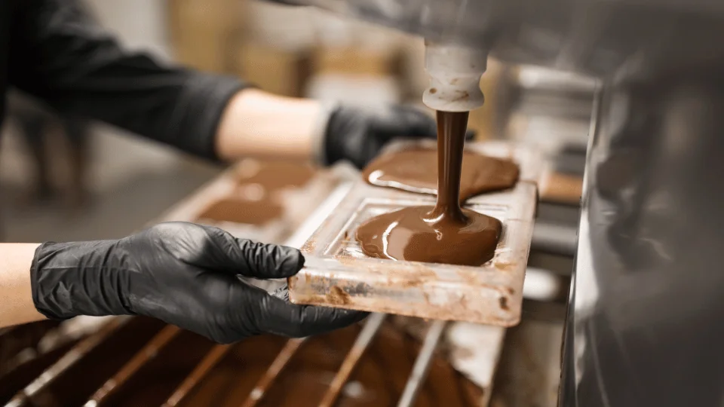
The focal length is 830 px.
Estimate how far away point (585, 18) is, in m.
0.378
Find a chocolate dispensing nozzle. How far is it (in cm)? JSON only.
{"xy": [454, 77], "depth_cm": 45.4}
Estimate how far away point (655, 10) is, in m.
0.371
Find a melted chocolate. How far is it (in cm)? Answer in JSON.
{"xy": [439, 220], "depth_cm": 52.2}
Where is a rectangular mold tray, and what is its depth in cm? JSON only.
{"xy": [422, 280], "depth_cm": 46.1}
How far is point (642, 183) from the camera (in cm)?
40.5
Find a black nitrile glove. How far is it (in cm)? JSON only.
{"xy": [179, 283], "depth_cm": 49.6}
